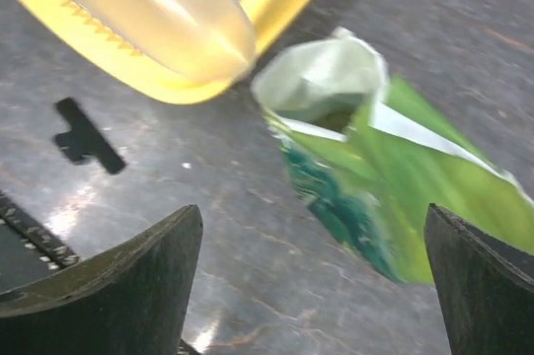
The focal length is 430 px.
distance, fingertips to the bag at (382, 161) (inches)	4.8
